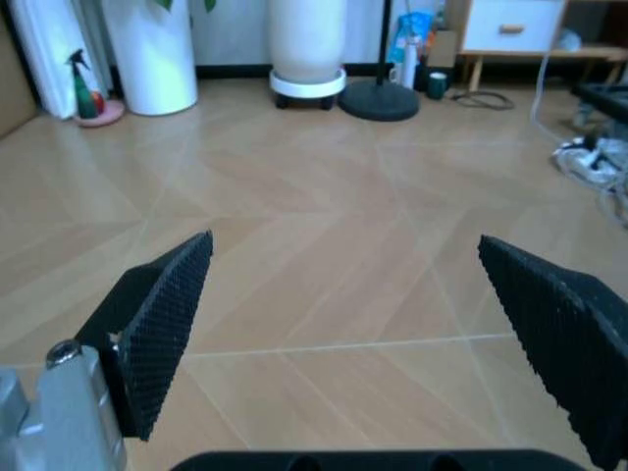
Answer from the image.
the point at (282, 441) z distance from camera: 0.5 metres
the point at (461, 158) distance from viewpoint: 1.3 metres
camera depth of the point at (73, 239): 0.9 metres
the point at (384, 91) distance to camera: 1.7 metres
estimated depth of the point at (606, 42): 1.9 metres
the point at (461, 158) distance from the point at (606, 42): 1.4 metres
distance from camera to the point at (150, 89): 1.5 metres
